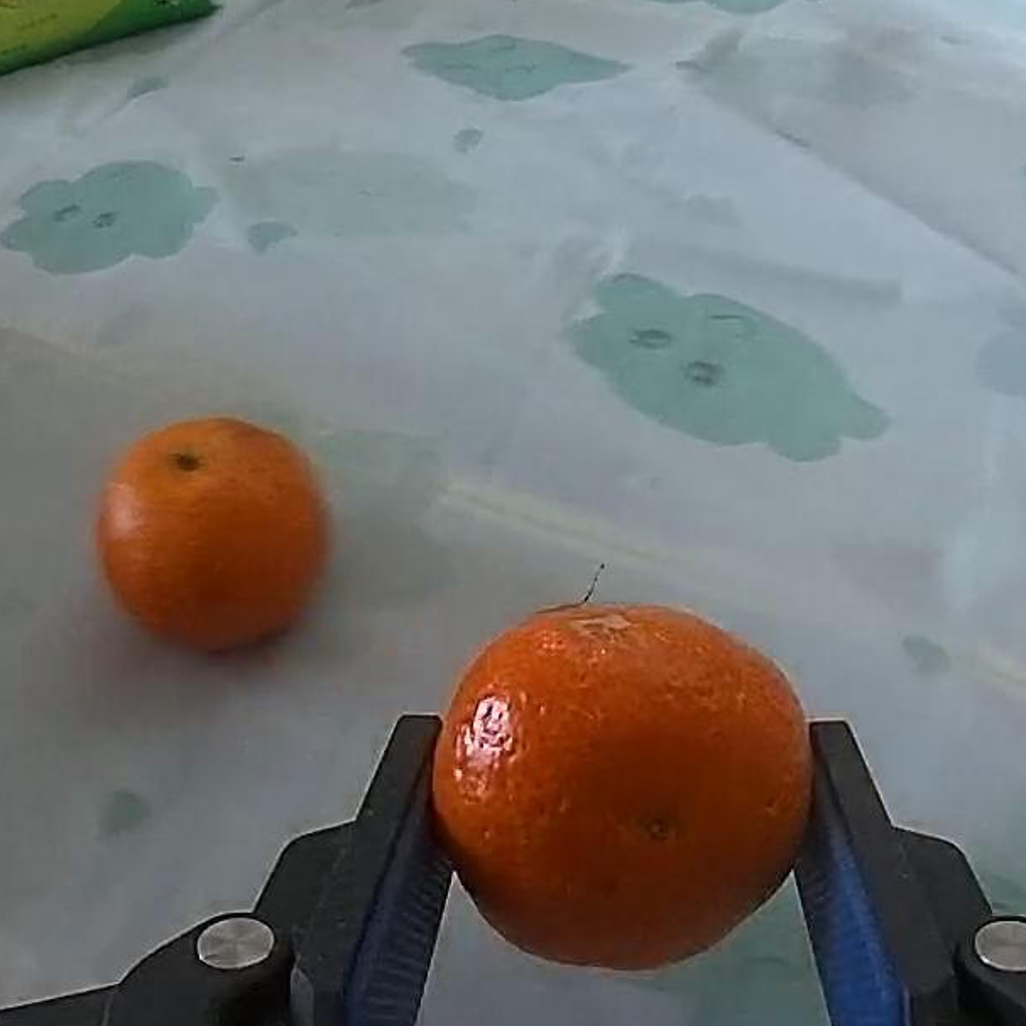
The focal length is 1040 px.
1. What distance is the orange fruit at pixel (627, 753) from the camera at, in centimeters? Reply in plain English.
9.5cm from the camera.
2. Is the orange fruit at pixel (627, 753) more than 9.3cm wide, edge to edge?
No
